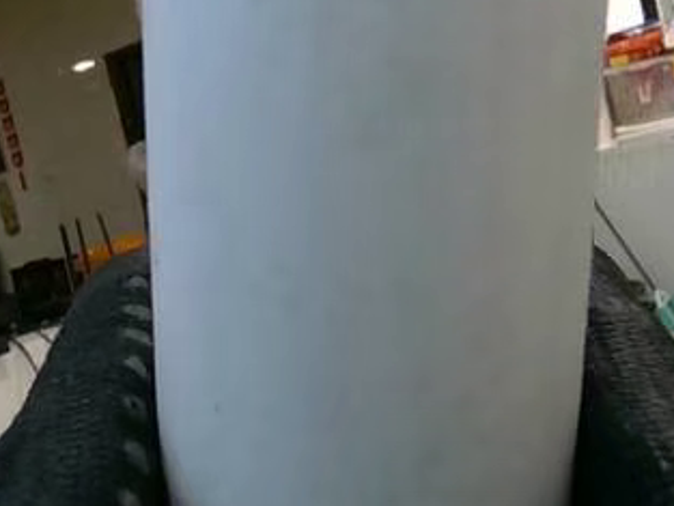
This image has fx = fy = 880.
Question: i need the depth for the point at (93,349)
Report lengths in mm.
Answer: Around 70 mm.

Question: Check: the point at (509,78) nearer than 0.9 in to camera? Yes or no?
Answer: No.

